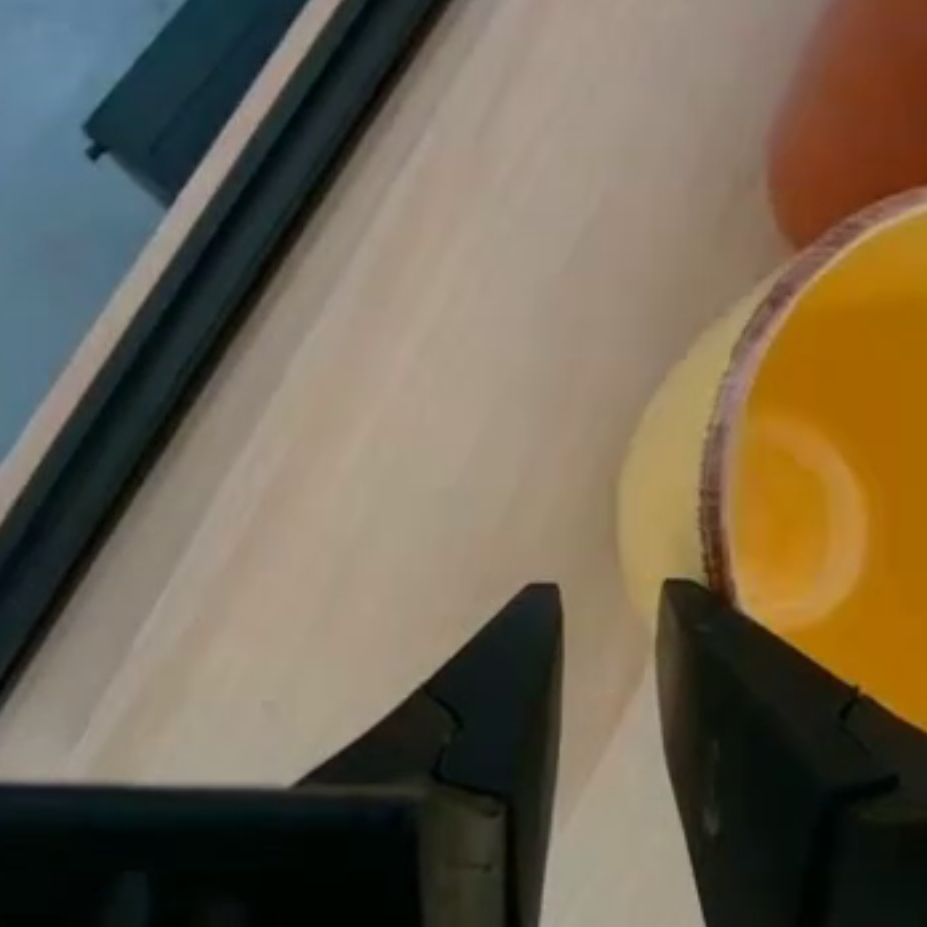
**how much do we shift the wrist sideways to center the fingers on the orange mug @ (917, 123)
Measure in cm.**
5.3 centimetres right

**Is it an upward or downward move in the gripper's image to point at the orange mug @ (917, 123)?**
Up

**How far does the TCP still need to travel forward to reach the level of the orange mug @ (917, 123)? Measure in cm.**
About 5.3 centimetres

